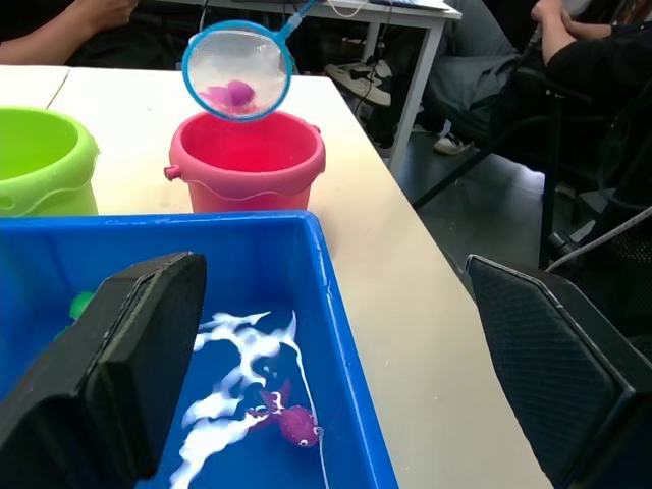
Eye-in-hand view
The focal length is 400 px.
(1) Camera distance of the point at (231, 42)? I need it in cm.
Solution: approx. 28.3 cm
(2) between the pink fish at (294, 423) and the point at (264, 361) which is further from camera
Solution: the point at (264, 361)
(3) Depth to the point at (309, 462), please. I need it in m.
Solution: approx. 0.196 m
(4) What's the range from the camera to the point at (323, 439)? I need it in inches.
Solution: approx. 7.7 in
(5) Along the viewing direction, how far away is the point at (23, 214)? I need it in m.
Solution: approx. 0.231 m
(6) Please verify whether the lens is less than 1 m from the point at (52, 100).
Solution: yes
